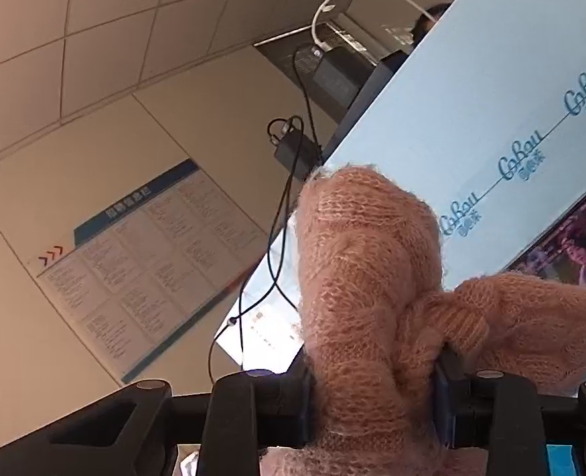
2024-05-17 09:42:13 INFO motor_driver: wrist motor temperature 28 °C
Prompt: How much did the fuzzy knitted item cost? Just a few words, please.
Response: Can't tell from the photo

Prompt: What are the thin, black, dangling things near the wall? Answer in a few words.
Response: Electrical cables

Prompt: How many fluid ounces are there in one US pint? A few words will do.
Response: 16 fluid ounces

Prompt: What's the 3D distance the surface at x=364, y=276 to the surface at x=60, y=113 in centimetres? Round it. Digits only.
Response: 291

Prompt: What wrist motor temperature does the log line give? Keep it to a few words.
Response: 28 °C

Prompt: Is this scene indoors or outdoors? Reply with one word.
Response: Indoors

